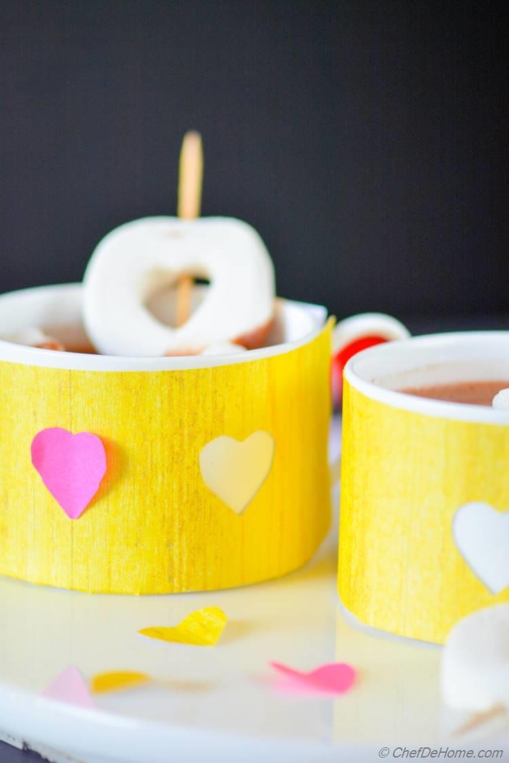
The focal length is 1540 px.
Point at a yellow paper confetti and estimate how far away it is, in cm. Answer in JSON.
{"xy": [192, 629], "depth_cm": 32.5}
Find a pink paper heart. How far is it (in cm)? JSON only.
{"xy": [69, 466], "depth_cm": 34.0}
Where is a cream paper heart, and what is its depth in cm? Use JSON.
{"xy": [237, 468], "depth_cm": 34.3}
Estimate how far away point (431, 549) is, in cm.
31.4
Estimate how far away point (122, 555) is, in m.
0.34
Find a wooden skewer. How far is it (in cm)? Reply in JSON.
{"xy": [189, 207], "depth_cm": 39.0}
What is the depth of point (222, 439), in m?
0.34
